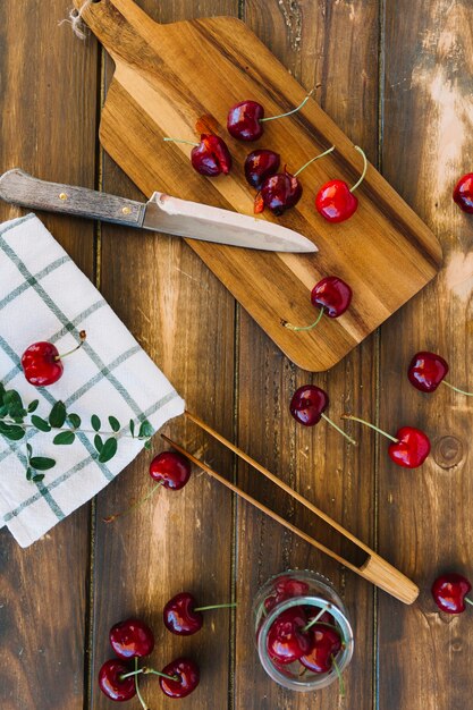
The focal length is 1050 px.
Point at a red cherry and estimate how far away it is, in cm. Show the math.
Position in the image: (165, 476)
Opposite edges: (104, 522), (185, 457)
Apparent span = sqrt((185 - 104)^2 + (522 - 457)^2) = 104 px
Physical span ≈ 5.9 cm
Distance = focal length * physical span / apparent span = 1050 * 5.9 / 104 = 59.6 cm
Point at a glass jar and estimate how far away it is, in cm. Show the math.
Position in the image: (309, 600)
Opposite edges: (293, 569), (311, 690)
Apparent span = sqrt((311 - 293)^2 + (690 - 569)^2) = 122 px
Physical span ≈ 6.7 cm
Distance = focal length * physical span / apparent span = 1050 * 6.7 / 122 = 57.7 cm
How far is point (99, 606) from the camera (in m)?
0.61
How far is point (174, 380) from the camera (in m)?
0.61
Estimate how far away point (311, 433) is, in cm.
61.3
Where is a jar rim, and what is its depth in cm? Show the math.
Position in the image: (321, 676)
Opposite edges: (273, 679), (336, 606)
Apparent span = sqrt((336 - 273)^2 + (679 - 606)^2) = 96 px
Physical span ≈ 5.3 cm
Distance = focal length * physical span / apparent span = 1050 * 5.3 / 96 = 58.0 cm
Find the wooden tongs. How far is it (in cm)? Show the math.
Position in the image: (365, 571)
Opposite edges: (161, 434), (415, 598)
Apparent span = sqrt((415 - 161)^2 + (598 - 434)^2) = 302 px
Physical span ≈ 17.2 cm
Distance = focal length * physical span / apparent span = 1050 * 17.2 / 302 = 59.8 cm
